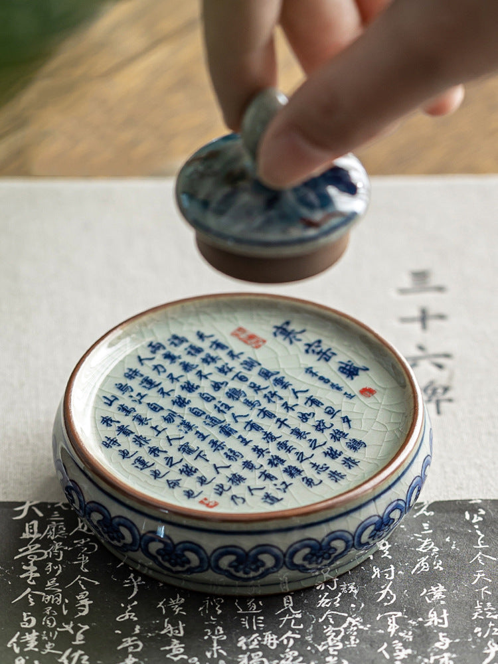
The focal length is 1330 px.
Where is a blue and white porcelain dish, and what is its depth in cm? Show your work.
Position in the image: (242, 442)
Opposite edges: (53, 442), (430, 442)
Apparent size = 430 - 53 = 377 px
True size ≈ 10.4 cm
Depth = focal length × true size / apparent size = 1330 × 10.4 / 377 = 36.7 cm
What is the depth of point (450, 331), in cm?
46.3
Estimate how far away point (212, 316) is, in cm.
41.6
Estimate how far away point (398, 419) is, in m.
0.373
